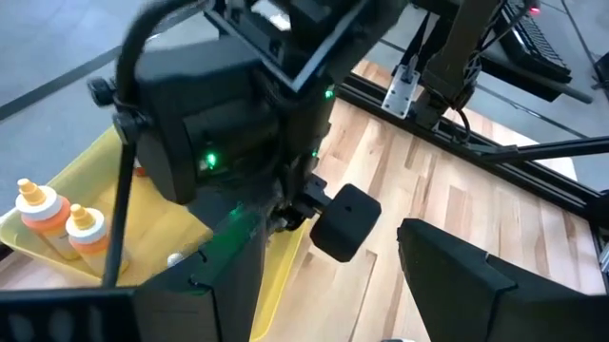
Say which is nearer to the lens: the point at (177, 25) or the point at (141, 150).
=> point at (141, 150)
Which is the closer of the two, the point at (225, 83) or the point at (387, 113)?
=> point at (225, 83)
Which lies at the greater depth: the point at (253, 26) or the point at (465, 82)?
=> point at (465, 82)
How far into the scene is the point at (248, 33), counting from the camera? In millimetres, please. A rough figure will do.
=> 153
